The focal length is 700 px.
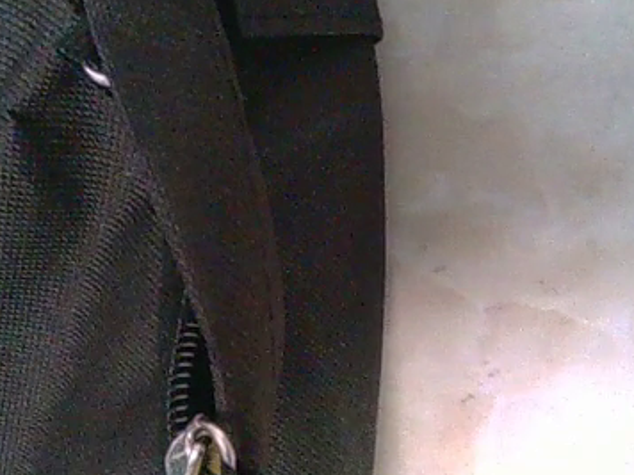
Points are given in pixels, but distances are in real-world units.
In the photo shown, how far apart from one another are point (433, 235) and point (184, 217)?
3.48 inches

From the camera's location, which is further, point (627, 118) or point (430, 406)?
point (430, 406)

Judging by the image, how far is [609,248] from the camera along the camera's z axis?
144mm

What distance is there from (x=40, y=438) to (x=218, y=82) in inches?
3.28

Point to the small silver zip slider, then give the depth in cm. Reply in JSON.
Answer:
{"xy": [196, 472], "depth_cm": 9.2}

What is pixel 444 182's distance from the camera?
0.530ft

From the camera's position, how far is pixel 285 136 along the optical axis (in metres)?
0.124

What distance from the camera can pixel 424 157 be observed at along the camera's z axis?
0.537 feet

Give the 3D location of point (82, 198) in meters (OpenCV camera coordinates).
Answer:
(-0.041, -0.007, 0.124)

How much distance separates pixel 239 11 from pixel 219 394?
0.057 metres

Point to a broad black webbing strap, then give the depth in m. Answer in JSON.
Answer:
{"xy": [196, 148], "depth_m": 0.090}

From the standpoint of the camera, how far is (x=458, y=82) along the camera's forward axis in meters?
0.159

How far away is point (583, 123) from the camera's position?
5.76 inches

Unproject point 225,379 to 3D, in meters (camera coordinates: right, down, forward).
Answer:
(-0.012, 0.019, 0.090)

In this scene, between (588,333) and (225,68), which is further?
(588,333)

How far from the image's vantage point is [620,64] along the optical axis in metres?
0.142

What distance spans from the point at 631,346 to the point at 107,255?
4.17 inches

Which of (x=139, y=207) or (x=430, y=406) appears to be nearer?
(x=139, y=207)

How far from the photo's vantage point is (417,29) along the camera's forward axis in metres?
0.163
